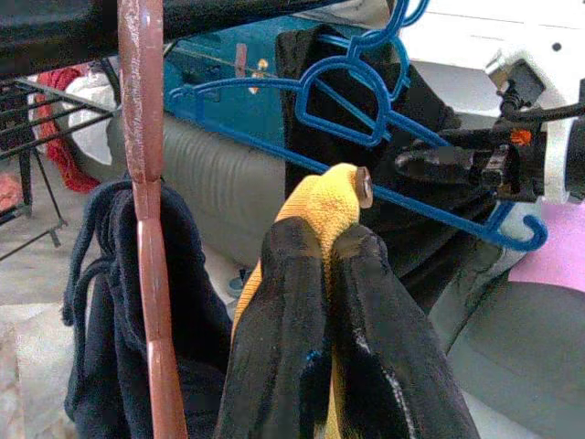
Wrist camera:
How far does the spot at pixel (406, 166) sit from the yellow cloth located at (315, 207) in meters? about 0.242 metres
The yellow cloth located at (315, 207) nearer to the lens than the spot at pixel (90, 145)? yes
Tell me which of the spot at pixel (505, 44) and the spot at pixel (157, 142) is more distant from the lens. the spot at pixel (505, 44)
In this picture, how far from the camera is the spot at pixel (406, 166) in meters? about 0.316 metres
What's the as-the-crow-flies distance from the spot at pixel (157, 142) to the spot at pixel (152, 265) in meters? about 0.041 metres
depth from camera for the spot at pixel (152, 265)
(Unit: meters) about 0.119 metres
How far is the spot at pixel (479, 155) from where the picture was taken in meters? about 0.264 metres
